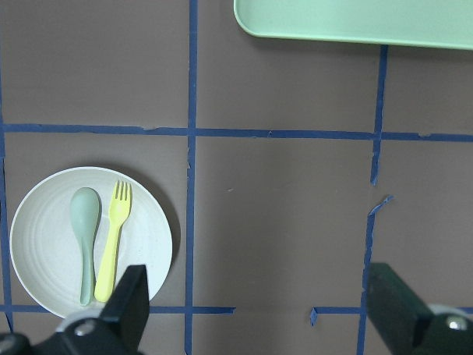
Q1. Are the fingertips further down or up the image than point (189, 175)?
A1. Down.

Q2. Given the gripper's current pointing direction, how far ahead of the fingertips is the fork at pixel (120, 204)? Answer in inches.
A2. ~11.5 inches.

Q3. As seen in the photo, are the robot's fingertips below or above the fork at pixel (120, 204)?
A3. Below.

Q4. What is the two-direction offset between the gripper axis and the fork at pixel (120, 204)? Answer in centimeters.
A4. Left: 15.6 centimeters, then down: 4.7 centimeters.

